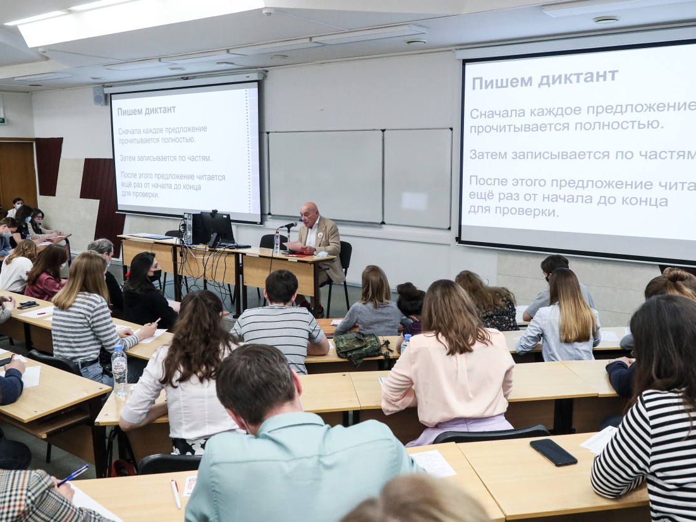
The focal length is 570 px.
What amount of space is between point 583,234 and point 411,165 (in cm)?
223

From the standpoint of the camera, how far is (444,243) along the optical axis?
7.17 meters

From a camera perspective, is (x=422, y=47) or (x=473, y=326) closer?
(x=473, y=326)

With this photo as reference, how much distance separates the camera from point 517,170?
6.41 meters

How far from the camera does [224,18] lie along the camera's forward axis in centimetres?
557

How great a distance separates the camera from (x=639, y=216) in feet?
18.9

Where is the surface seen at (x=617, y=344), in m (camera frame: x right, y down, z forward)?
(1.88, 0.59, 4.05)

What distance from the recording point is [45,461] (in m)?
3.65

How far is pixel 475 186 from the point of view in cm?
676

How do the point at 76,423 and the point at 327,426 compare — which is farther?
the point at 76,423

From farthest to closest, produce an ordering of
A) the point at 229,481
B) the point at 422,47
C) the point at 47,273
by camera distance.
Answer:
the point at 422,47
the point at 47,273
the point at 229,481

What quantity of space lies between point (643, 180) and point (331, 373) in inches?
162

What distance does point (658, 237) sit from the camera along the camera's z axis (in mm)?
5701

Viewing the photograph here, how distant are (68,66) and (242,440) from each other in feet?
28.5

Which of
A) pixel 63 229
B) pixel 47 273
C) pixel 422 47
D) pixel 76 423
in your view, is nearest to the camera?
pixel 76 423

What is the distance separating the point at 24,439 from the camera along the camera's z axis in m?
3.98

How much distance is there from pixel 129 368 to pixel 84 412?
707 mm

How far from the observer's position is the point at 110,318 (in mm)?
3742

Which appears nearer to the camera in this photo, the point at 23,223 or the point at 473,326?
the point at 473,326

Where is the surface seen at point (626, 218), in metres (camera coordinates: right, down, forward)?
(2.81, -0.42, 5.84)

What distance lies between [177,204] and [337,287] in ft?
10.8

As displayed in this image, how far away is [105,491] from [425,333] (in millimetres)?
1434

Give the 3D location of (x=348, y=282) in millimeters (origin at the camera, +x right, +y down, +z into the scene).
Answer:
(7, 311, 8166)
